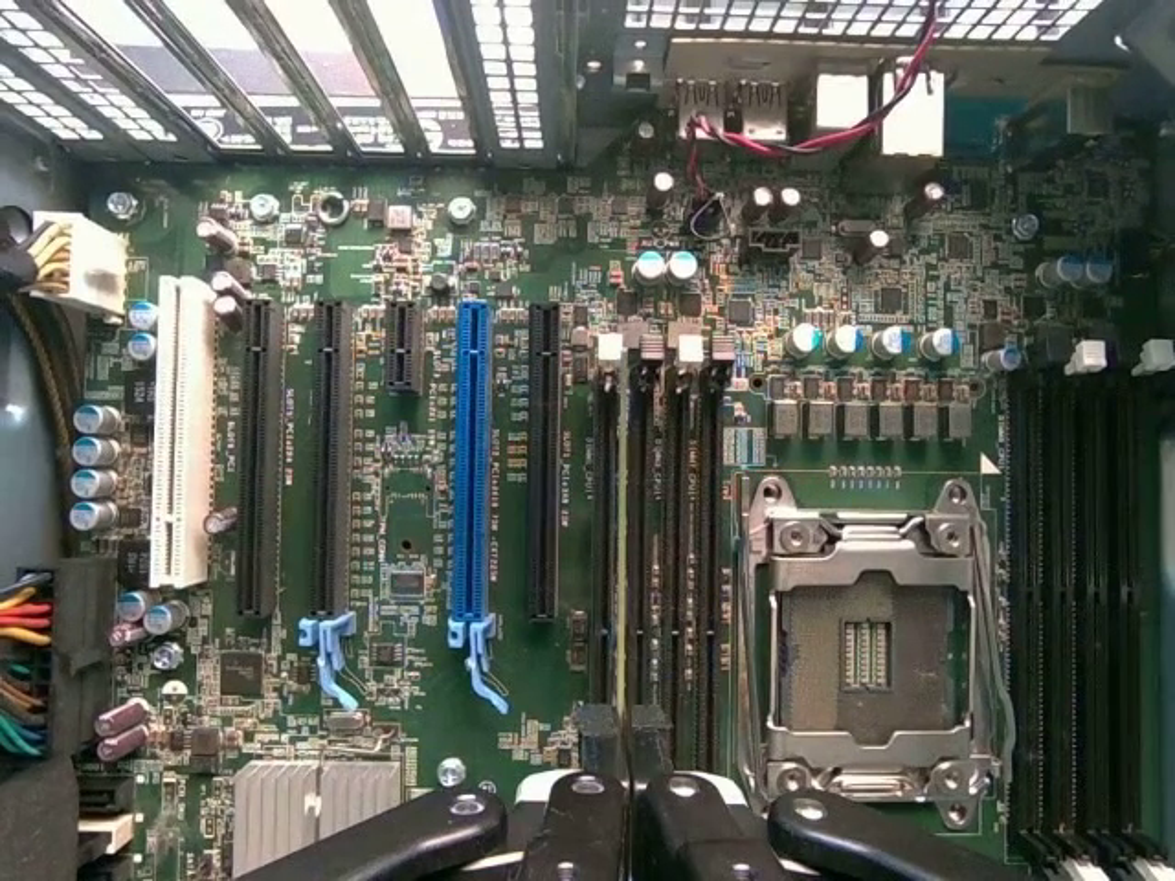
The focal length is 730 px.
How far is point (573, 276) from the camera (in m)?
0.21
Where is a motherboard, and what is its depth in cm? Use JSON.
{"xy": [496, 450], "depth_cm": 21.2}
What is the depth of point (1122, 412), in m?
0.21
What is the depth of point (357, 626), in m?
0.21
